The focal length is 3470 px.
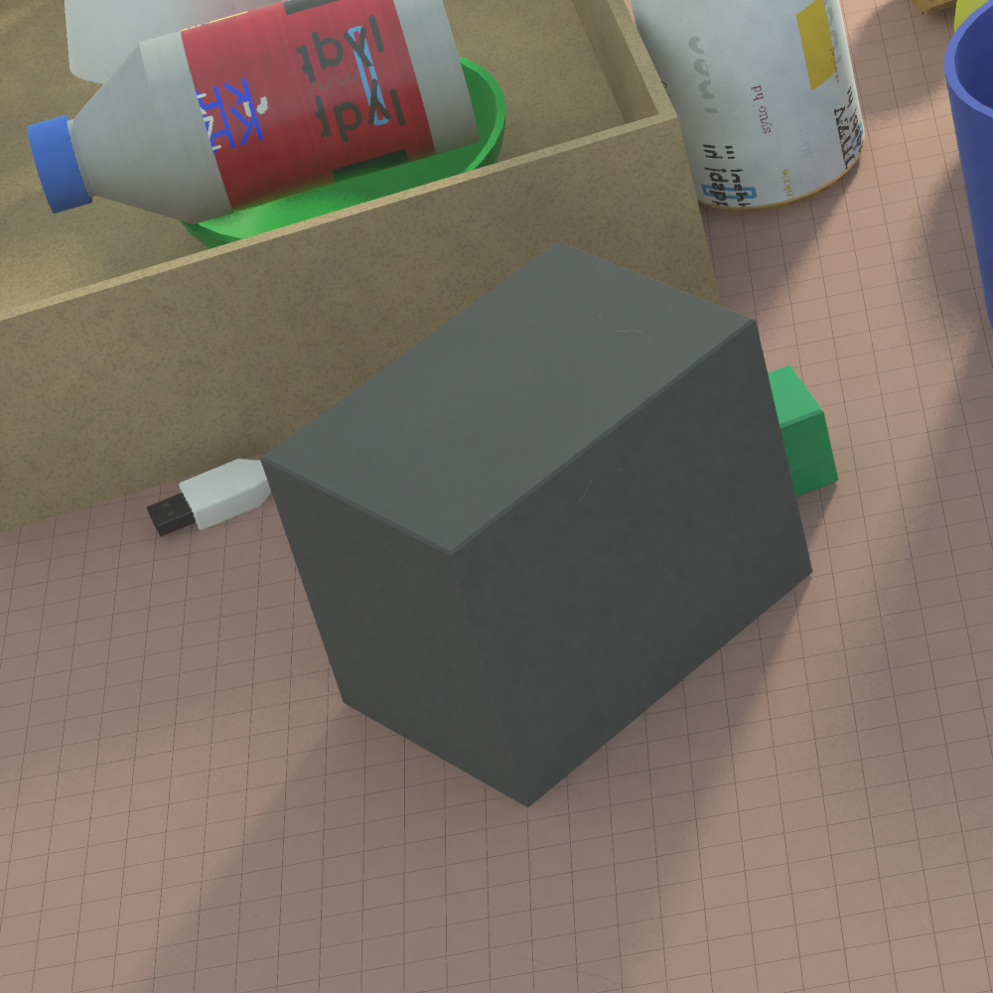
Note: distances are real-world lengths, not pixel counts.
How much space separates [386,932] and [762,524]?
158mm

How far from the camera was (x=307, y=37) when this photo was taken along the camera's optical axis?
43.84 inches

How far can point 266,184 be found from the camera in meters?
1.125

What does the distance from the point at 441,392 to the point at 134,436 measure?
175mm

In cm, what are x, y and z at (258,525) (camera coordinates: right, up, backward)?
(-7.3, -0.9, -107.1)

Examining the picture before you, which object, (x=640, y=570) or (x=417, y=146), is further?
(x=417, y=146)

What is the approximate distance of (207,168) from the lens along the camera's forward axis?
1.115 meters

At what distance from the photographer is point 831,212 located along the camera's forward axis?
3.723 ft

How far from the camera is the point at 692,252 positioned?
1.087 metres

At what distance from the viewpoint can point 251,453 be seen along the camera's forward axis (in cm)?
110.0

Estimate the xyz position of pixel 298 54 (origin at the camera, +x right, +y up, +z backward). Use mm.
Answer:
(-63, 142, -1112)

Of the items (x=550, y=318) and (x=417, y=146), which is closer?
(x=550, y=318)

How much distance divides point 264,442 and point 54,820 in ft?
0.548

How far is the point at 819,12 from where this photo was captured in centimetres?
111.0

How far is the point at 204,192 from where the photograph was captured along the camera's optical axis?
112.1cm

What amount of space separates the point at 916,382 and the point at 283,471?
8.68 inches

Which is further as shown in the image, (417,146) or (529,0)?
(529,0)
